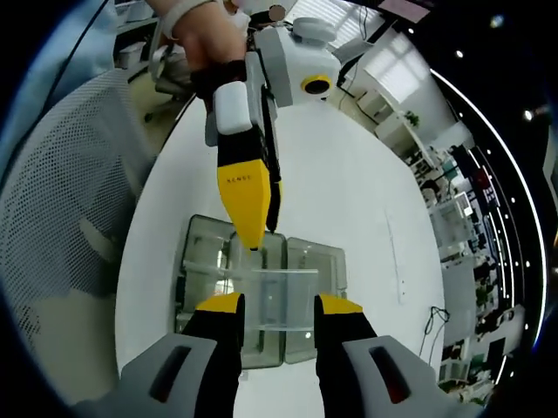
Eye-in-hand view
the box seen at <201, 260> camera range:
21 cm
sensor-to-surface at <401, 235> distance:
51 cm
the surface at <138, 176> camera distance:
21 cm
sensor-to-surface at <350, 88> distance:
376 cm
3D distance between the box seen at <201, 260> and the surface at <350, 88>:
524 cm
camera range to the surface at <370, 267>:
37 cm
